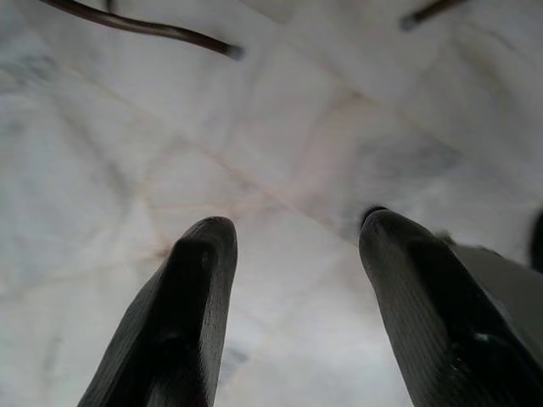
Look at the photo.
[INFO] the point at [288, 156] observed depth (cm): 67
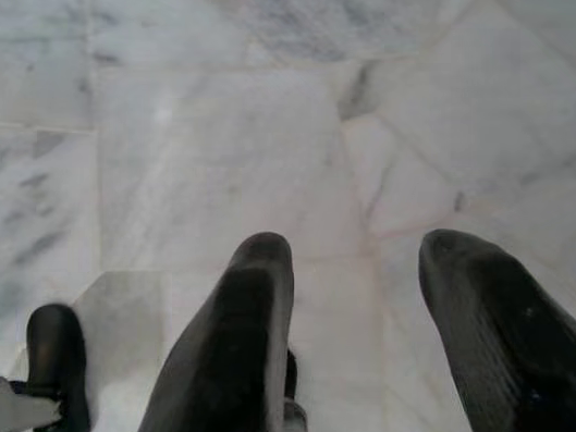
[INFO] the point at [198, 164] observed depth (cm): 68
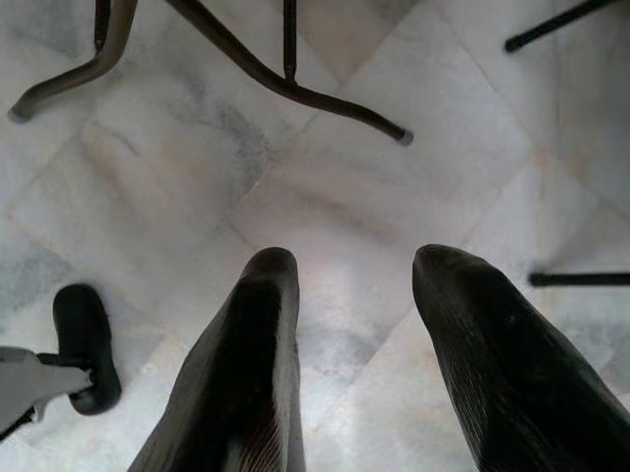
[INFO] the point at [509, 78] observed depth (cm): 72
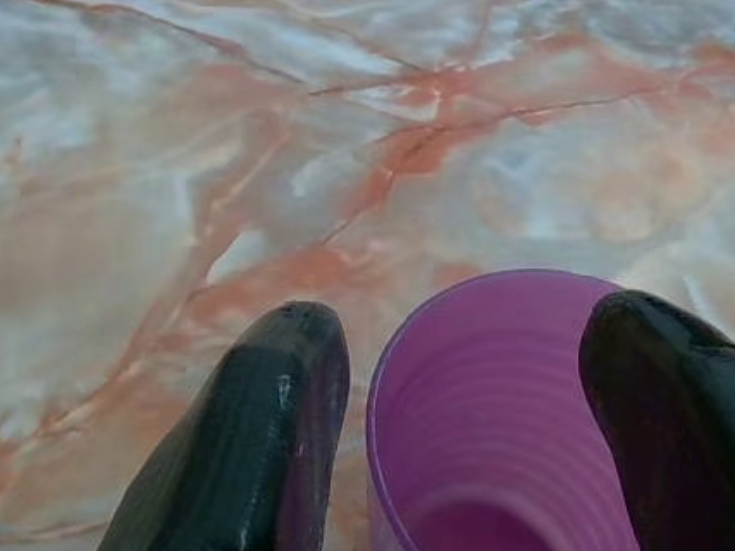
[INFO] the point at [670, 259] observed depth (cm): 26
